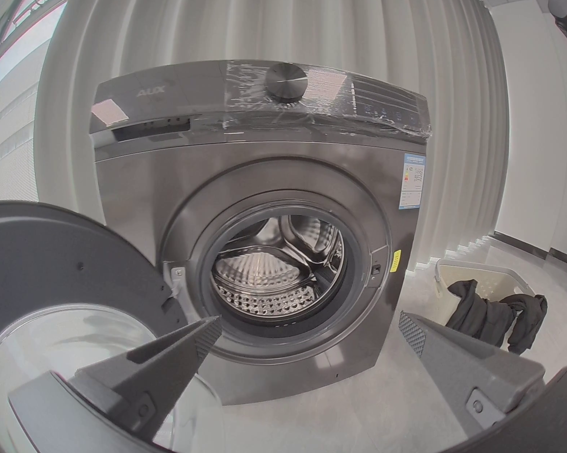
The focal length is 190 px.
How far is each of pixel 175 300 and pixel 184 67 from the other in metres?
0.339

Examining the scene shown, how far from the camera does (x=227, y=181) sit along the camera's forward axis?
0.849 ft

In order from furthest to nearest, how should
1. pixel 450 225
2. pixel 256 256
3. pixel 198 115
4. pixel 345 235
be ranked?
pixel 450 225 → pixel 256 256 → pixel 345 235 → pixel 198 115

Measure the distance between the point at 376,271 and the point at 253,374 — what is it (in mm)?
399

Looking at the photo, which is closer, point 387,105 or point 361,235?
point 387,105

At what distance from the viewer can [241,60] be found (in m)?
0.208

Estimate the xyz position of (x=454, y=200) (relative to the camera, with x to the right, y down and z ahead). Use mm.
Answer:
(1186, -180, 992)

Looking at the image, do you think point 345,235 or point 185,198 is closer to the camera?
point 185,198

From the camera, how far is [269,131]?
0.241 metres

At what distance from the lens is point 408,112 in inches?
10.29

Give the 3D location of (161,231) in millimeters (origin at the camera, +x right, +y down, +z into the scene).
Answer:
(-184, 7, 262)

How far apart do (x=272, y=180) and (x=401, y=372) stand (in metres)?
0.774

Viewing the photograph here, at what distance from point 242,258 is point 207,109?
48.7 cm

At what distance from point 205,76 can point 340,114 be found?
0.646 feet

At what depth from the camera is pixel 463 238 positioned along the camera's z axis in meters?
1.207

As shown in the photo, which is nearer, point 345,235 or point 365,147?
point 365,147

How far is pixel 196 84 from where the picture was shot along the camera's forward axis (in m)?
0.203

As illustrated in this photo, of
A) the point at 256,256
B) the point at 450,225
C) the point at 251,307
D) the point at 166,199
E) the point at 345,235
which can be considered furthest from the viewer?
the point at 450,225

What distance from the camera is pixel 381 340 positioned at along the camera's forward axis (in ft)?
1.553

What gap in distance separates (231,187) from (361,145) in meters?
0.212

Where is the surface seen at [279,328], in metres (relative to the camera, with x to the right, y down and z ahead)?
(-0.014, 0.245, 0.422)

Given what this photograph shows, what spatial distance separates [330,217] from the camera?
1.007 feet

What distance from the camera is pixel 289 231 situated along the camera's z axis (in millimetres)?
614
